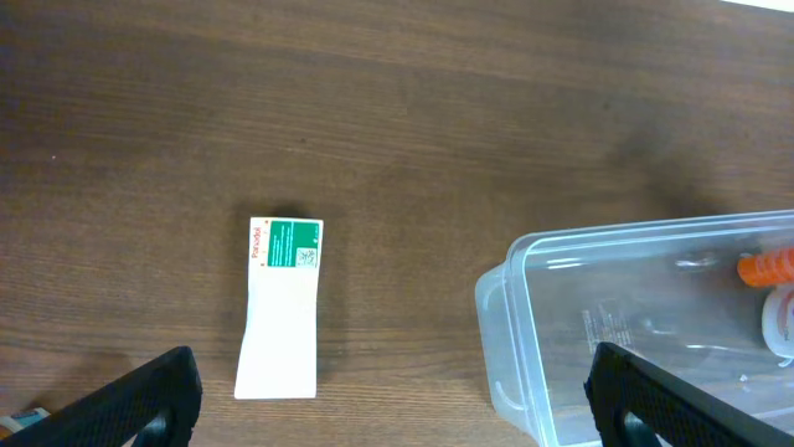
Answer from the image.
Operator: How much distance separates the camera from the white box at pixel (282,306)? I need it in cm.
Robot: 27.1 centimeters.
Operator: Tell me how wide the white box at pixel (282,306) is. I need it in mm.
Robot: 46 millimeters.
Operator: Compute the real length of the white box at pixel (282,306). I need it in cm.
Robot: 12.0 centimeters.
